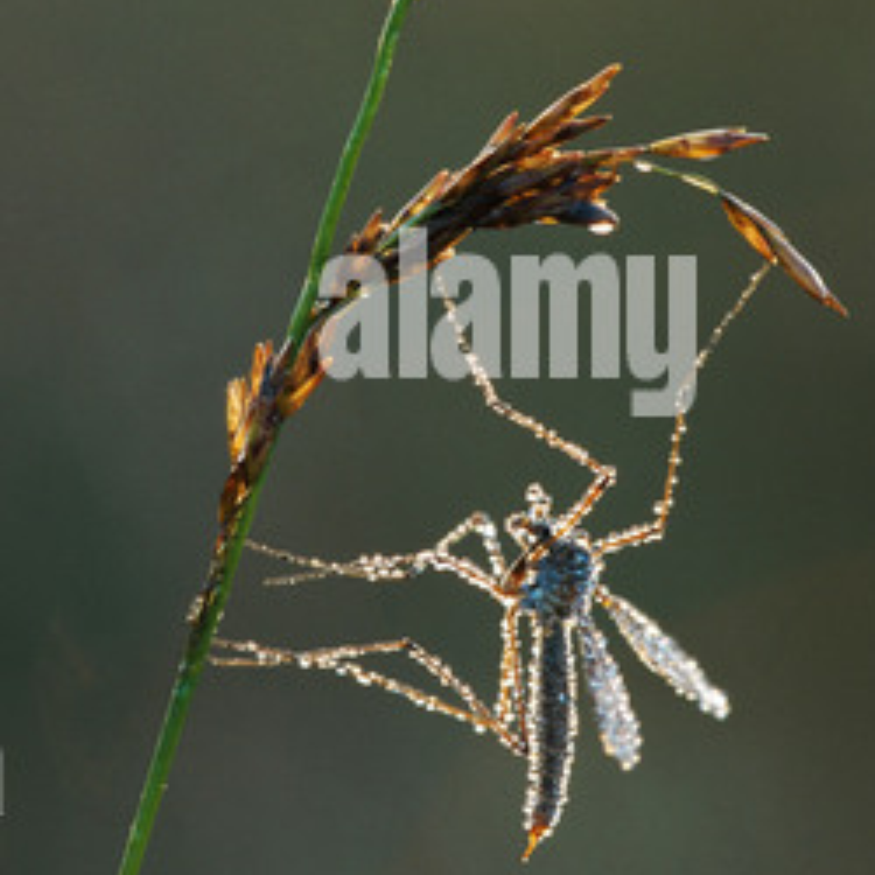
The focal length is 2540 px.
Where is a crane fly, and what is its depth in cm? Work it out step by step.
Pixel: (530, 607)
Endpoints: (418, 705), (768, 271)
Size in the image = √((768 − 418)² + (705 − 271)²) = 558 px
Real size ≈ 2.3 cm
Depth = focal length × real size ÷ size in the image = 2540 × 2.3 ÷ 558 = 10.5 cm
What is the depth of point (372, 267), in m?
0.073
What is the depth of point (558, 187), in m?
0.074
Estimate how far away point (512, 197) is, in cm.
7.4
